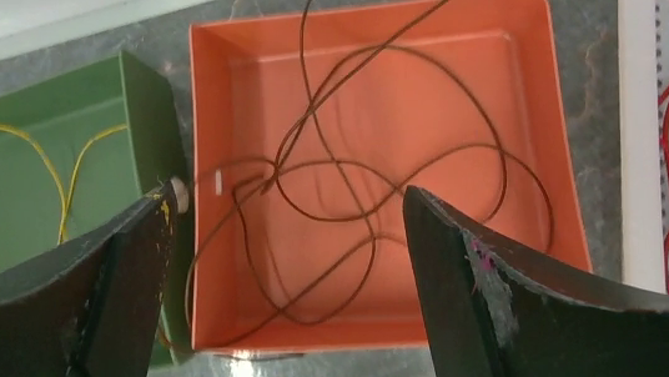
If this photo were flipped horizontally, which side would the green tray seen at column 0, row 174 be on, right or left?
right
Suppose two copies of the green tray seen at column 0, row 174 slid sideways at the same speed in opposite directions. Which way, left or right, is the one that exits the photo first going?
left
